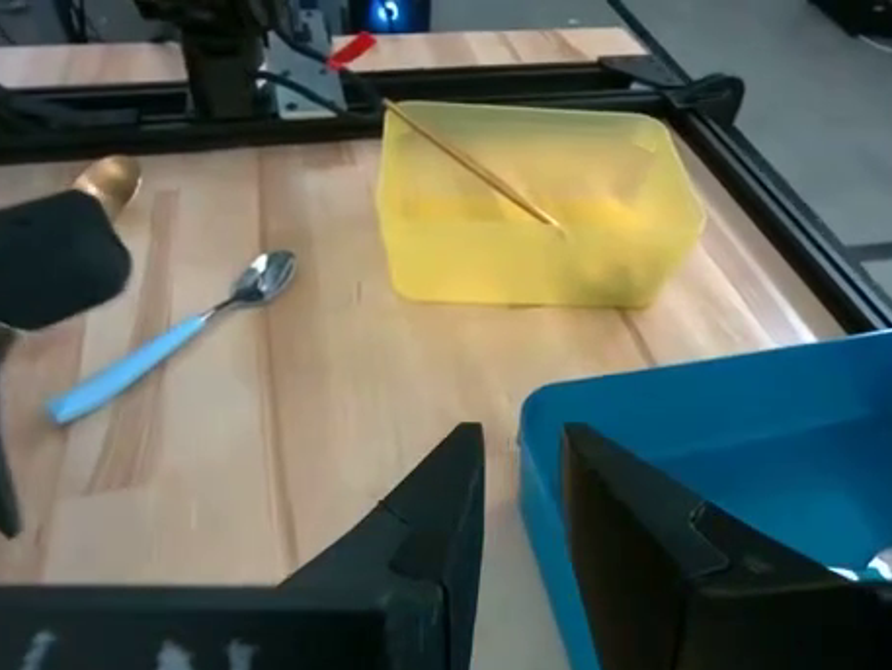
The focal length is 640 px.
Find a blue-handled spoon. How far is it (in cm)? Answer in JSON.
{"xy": [268, 274], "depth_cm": 38.2}
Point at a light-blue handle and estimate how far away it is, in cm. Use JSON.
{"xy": [116, 377], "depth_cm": 32.7}
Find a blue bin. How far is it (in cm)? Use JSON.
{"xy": [875, 440], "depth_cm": 34.3}
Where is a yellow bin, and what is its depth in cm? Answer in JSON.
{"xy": [592, 167], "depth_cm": 45.9}
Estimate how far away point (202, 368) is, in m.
0.343
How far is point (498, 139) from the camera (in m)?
0.433
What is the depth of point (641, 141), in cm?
43.7
